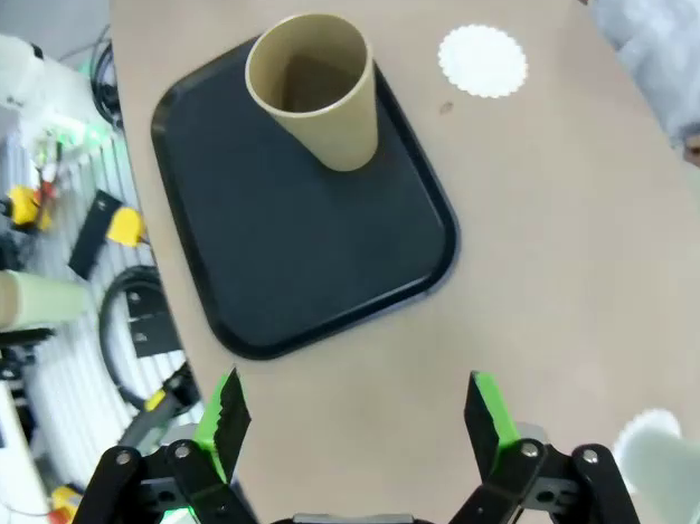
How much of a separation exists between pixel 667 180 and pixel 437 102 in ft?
0.884

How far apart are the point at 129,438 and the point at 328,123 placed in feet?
1.787

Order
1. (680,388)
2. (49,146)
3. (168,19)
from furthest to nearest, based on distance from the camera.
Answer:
(49,146) → (168,19) → (680,388)

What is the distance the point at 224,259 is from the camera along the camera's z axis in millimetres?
402

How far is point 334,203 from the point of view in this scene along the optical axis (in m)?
0.389

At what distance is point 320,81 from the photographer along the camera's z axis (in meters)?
0.332

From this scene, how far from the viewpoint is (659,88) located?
0.465 metres

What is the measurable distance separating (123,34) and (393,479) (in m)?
0.683

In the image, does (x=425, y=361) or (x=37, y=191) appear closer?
(x=425, y=361)

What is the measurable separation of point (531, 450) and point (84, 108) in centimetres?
78.8

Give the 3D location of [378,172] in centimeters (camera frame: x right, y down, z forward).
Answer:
(2.8, -8.7, 38.6)

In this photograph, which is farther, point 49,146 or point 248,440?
point 49,146

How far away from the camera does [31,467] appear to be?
1.692ft

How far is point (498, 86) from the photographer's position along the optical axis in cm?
37.7

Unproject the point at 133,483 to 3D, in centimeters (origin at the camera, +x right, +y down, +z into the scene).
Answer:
(-5.3, 5.3, 7.8)

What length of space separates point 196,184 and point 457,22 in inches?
13.52

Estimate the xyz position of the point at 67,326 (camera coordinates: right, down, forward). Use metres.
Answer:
(-0.509, 0.114, 0.601)

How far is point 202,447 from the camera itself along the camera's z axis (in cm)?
9.4

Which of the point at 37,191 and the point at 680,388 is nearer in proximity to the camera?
the point at 680,388

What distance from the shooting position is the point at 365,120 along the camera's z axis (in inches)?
11.38

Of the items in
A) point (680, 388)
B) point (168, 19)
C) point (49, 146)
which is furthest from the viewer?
point (49, 146)

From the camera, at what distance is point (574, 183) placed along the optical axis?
14.09 inches

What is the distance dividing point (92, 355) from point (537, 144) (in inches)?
28.31
